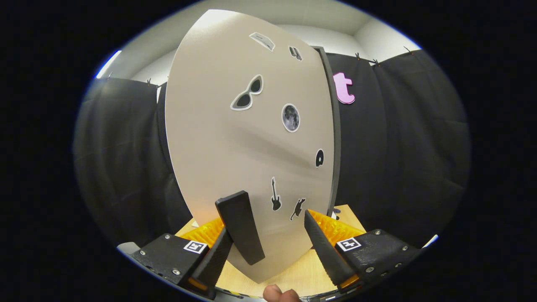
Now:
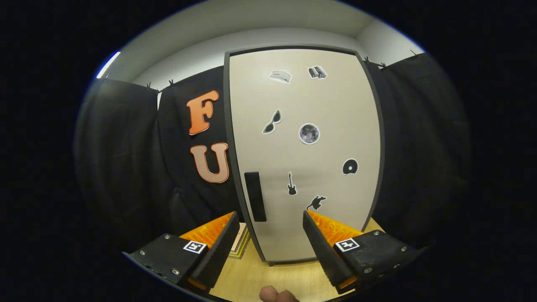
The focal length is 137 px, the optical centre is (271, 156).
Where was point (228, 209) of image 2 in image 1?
hidden
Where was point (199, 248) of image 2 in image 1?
on the gripper
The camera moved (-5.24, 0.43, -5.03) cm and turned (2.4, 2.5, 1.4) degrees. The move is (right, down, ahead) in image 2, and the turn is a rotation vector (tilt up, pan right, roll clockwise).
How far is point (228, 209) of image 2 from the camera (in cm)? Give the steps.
In image 1: hidden, so can't triangulate
Estimated depth ≈ 76.6 cm
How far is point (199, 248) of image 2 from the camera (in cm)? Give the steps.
In image 1: it moves with the camera, so can't triangulate
Estimated depth ≈ 6.2 cm
